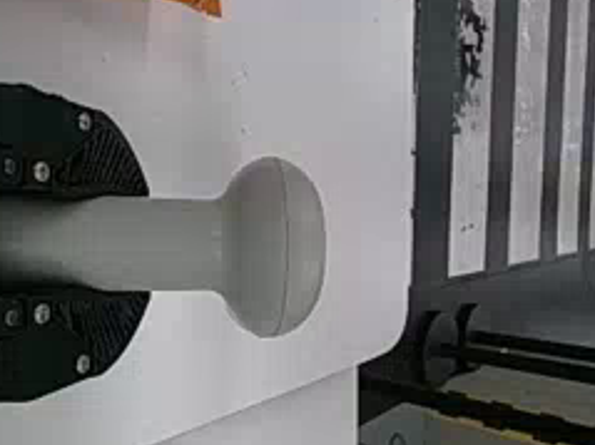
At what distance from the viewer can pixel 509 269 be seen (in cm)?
287.0

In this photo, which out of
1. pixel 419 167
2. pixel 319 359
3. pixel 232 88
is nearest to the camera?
pixel 232 88

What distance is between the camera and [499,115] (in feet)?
8.708

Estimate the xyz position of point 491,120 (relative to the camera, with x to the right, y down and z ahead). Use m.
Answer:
(0.938, -0.493, 2.583)

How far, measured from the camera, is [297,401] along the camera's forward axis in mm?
446

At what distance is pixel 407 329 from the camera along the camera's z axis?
2.052 m

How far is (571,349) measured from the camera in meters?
2.207

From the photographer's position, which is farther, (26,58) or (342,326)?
(342,326)

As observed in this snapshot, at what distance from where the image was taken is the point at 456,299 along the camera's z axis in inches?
93.92

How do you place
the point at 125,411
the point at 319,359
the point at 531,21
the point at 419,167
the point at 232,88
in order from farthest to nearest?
the point at 531,21 → the point at 419,167 → the point at 319,359 → the point at 232,88 → the point at 125,411

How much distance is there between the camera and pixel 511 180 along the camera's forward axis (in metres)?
2.819

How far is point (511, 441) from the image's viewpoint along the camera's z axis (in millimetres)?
1965

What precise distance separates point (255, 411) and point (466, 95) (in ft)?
7.251

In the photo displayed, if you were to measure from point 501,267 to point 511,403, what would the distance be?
893mm

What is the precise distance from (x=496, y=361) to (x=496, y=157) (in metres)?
1.108

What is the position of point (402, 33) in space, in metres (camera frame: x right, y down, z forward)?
(0.094, -0.169, 0.483)

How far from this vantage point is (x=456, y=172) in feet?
7.610

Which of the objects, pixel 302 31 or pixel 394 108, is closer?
pixel 302 31

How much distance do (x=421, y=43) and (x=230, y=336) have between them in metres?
1.927

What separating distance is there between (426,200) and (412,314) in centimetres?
45.3

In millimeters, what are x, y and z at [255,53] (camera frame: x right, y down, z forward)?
(-27, -108, 349)

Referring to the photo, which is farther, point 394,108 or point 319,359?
point 394,108

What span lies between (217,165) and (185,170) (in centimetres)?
2.4
